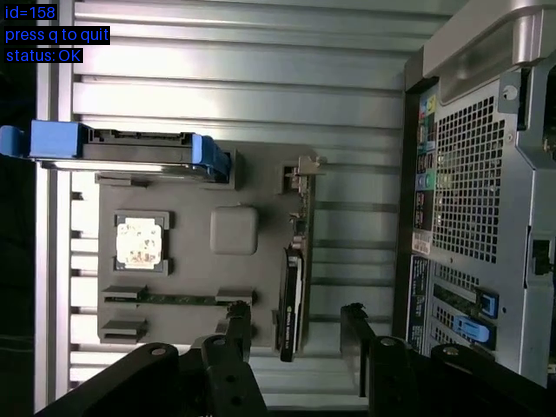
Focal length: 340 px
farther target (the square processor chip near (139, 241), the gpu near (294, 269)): the square processor chip
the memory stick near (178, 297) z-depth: 33.9cm
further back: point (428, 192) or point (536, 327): point (428, 192)
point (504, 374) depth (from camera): 8.8cm
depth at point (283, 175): 30.8cm
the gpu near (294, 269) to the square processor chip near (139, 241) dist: 15.8cm
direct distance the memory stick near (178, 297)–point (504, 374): 29.9cm
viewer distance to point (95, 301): 35.5cm
